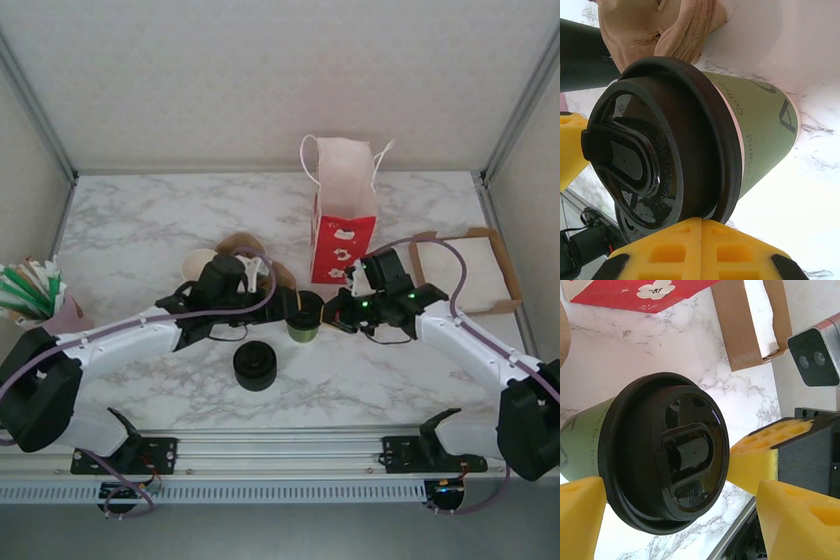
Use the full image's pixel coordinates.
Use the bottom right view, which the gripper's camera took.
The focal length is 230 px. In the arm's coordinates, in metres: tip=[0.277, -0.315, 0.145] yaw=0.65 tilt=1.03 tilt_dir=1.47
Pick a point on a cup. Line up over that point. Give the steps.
Cup: pixel (663, 460)
Going straight down, the gripper lands at: (669, 488)
Gap right in the picture ≈ -0.006 m
Gap up in the picture ≈ 0.012 m
Picture right, in the arm's axes = (cos(yaw), sin(yaw)) = (cos(0.65), sin(0.65)) = (0.796, 0.605)
Picture up, in the arm's axes = (-sin(yaw), cos(yaw)) = (-0.605, 0.796)
Move = gap right × picture right + gap up × picture up = -0.006 × (0.796, 0.605) + 0.012 × (-0.605, 0.796) = (-0.012, 0.006) m
Goal = tip + move = (0.277, -0.315) + (-0.012, 0.006) = (0.265, -0.309) m
Length of the move = √((-0.012)² + 0.006²) = 0.013 m
Lined up to begin with (within 0.02 m)? 0.013 < 0.02, so yes
